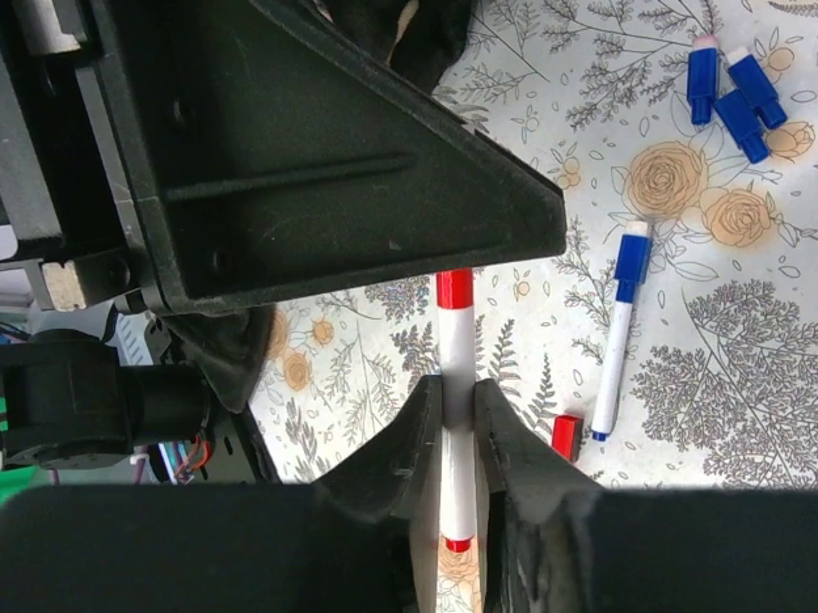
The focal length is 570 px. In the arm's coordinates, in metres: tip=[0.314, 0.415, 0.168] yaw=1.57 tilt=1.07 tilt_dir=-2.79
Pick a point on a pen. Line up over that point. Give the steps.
Pen: pixel (633, 252)
Spot straight below the gripper: (461, 390)
Error right in the picture ≈ 0.004 m
Error up in the picture ≈ 0.063 m
Picture right, in the arm's axes = (cos(yaw), sin(yaw)) = (cos(1.57), sin(1.57)) = (0.001, 1.000)
Picture up, in the arm's axes = (-sin(yaw), cos(yaw)) = (-1.000, 0.001)
Move = error right × picture right + error up × picture up = 0.004 × (0.001, 1.000) + 0.063 × (-1.000, 0.001) = (-0.063, 0.004) m
Goal = tip + move = (0.314, 0.415) + (-0.063, 0.004) = (0.251, 0.419) m
Distance to move = √((-0.063)² + 0.004²) = 0.063 m
Already lined up (within 0.02 m)? 0.063 ≥ 0.02, so no
